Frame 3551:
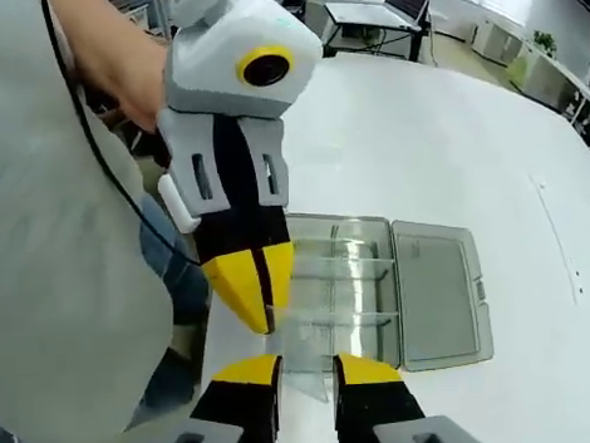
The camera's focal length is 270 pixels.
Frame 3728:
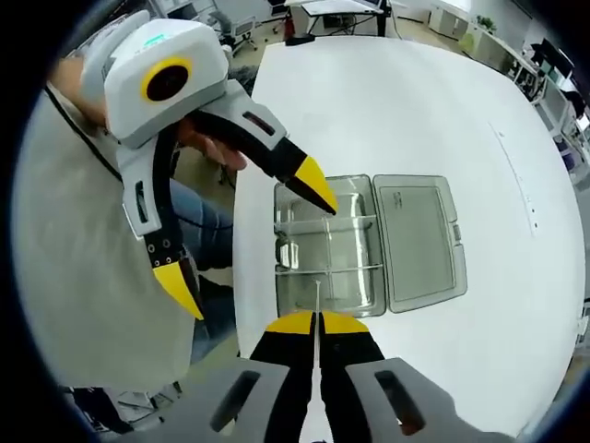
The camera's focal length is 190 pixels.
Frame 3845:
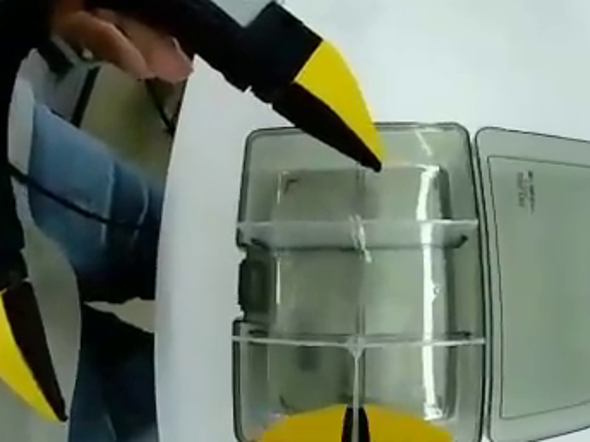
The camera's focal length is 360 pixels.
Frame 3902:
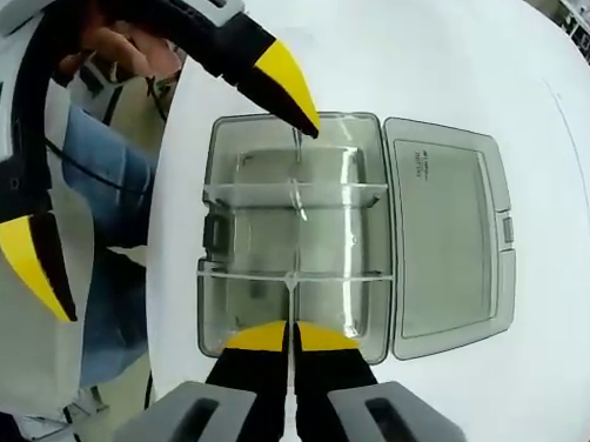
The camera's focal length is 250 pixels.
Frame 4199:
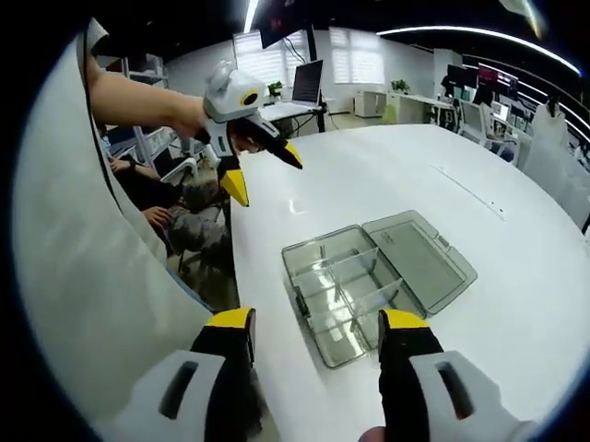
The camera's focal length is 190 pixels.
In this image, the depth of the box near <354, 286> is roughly 25 cm.
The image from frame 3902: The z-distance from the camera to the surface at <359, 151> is 19 cm.
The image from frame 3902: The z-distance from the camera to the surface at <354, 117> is 15 cm.
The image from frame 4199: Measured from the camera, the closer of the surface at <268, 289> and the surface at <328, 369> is the surface at <328, 369>.
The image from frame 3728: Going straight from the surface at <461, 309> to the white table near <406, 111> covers 36 cm.
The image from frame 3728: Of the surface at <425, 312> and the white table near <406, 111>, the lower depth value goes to the surface at <425, 312>.
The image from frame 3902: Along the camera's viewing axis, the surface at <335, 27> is 23 cm out.
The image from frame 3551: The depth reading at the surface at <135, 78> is 14 cm.
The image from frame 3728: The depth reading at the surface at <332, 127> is 30 cm.
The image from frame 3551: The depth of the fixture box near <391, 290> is 25 cm.
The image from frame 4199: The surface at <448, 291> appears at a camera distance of 20 cm.
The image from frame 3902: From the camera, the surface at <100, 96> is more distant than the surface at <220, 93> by 74 cm.
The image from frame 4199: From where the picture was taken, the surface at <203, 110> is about 21 cm away.
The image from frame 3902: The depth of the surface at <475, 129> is 19 cm.
